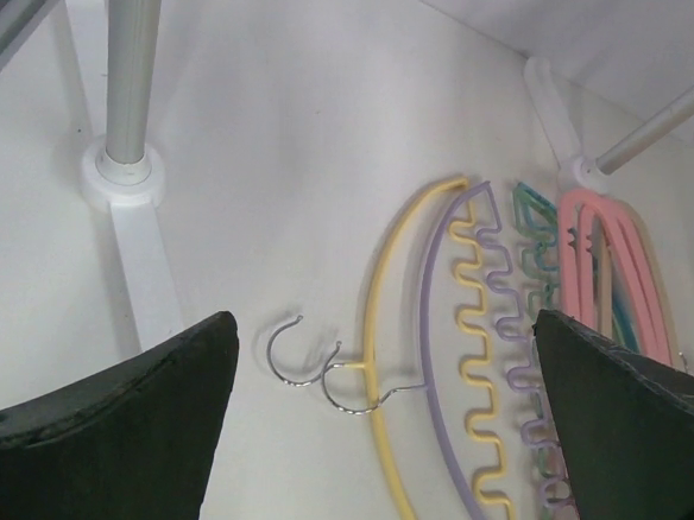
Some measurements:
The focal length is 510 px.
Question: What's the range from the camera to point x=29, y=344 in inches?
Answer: 13.6 in

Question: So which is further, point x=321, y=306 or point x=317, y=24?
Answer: point x=317, y=24

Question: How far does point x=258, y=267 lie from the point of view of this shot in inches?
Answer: 16.5 in

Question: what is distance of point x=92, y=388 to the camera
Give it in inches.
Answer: 3.7 in

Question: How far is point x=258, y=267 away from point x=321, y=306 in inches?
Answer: 2.4 in

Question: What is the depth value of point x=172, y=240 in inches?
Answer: 16.0 in

